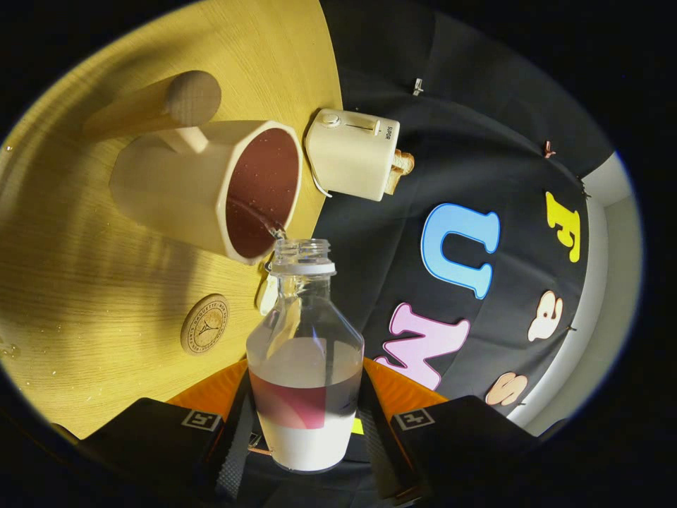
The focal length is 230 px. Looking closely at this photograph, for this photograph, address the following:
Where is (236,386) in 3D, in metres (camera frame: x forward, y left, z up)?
(0.091, 0.050, -0.078)

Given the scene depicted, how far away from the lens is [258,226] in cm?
12.2

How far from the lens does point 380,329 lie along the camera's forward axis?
687 millimetres

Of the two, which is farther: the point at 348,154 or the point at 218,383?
the point at 348,154

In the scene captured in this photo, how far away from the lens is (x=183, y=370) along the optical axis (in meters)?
0.179

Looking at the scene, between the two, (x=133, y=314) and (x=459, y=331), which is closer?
(x=133, y=314)

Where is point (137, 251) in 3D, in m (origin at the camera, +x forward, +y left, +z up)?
(0.115, 0.138, 0.004)

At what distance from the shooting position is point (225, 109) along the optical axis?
15.7cm

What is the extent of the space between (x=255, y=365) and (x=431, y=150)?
94.3 cm

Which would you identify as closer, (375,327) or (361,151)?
(361,151)

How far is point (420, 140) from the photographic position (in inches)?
30.43

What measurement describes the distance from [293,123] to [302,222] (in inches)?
10.18

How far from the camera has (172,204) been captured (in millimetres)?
76

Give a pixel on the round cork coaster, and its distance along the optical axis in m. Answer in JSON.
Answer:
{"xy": [204, 324], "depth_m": 0.209}

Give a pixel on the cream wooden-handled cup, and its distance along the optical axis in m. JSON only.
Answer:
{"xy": [206, 183], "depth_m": 0.070}

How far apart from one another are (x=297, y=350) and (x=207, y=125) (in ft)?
0.417

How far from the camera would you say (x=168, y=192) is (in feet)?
0.242

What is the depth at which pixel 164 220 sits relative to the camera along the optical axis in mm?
84

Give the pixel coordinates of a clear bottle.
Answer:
[305,353]

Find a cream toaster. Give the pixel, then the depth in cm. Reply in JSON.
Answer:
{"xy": [352, 153], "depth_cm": 36.3}

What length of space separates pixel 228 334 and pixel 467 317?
0.733m

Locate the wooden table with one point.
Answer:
(65, 268)
